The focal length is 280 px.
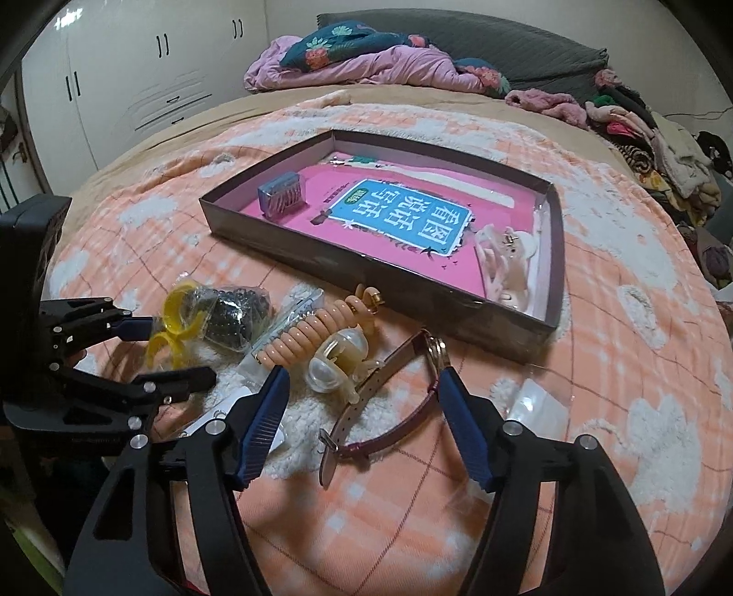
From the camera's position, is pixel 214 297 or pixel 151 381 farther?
pixel 214 297

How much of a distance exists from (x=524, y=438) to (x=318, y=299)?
13.0 centimetres

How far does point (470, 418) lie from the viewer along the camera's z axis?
0.268 feet

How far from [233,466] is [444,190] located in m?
0.303

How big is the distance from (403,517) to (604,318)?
0.204m

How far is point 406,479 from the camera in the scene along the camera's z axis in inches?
4.70

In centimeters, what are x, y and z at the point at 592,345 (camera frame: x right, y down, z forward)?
(16.3, 3.2, 15.0)

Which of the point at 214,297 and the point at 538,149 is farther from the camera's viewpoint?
the point at 538,149

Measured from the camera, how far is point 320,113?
553 millimetres

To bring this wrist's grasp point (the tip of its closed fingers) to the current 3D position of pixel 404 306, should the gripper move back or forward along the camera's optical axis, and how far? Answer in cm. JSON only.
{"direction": "forward", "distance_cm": 4.5}

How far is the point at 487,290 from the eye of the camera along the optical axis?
0.180 metres

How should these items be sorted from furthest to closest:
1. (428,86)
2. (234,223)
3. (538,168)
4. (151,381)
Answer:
1. (428,86)
2. (538,168)
3. (234,223)
4. (151,381)

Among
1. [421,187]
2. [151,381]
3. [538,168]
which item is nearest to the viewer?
[151,381]

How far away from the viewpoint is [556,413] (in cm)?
12.1

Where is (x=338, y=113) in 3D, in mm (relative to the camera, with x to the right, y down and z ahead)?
(-61, -435, 549)

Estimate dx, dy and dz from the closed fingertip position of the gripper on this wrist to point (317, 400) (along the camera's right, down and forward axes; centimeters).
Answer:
(-2.7, 1.9, 2.1)

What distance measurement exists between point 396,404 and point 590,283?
0.201m

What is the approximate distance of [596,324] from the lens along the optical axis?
161 millimetres

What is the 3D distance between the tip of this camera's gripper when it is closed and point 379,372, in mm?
21

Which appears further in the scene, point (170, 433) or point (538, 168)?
point (538, 168)

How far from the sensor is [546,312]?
0.148m

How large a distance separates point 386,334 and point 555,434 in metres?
0.120

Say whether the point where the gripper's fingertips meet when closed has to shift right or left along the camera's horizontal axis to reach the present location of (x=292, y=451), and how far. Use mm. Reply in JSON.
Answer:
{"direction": "left", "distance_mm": 39}

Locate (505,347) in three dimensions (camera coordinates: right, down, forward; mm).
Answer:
(83, 28, 150)

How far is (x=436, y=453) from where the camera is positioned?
4.99 inches

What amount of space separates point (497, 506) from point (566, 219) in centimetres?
33.1

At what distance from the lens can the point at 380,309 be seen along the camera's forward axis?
0.604 feet
